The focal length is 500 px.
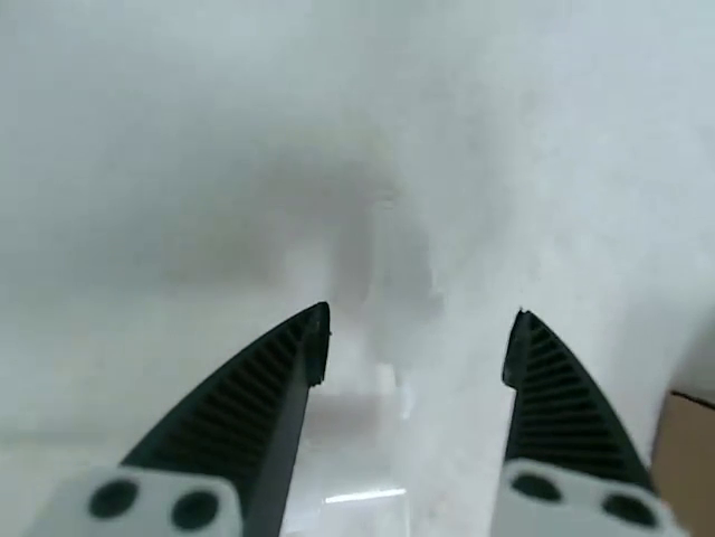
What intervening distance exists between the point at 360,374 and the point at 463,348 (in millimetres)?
34

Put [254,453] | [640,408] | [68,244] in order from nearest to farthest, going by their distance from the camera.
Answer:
1. [254,453]
2. [68,244]
3. [640,408]

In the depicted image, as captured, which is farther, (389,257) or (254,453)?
(389,257)

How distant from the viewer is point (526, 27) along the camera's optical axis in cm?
15.0

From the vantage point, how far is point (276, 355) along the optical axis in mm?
111

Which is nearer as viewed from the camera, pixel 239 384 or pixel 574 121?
pixel 239 384

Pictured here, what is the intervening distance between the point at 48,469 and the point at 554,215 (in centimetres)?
15.8

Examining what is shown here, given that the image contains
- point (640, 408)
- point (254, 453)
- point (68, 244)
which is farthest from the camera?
point (640, 408)

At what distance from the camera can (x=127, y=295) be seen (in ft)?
0.410

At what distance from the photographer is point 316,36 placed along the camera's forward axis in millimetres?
131

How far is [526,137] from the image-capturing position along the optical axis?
155 millimetres

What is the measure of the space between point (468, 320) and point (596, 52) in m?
0.093

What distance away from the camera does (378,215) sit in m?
0.143

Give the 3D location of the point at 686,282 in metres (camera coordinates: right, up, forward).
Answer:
(0.116, -0.005, 0.184)

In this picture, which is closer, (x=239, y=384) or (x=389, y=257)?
(x=239, y=384)

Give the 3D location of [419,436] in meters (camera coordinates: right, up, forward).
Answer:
(0.016, -0.052, 0.155)

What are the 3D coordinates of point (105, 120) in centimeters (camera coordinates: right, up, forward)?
(-6.2, 3.5, 11.9)

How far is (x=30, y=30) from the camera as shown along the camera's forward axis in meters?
0.112

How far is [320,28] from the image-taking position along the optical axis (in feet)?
0.430

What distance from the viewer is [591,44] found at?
15.8 cm

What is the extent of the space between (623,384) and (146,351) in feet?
0.515

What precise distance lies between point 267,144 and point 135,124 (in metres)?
0.031

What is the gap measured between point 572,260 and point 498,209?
0.108ft
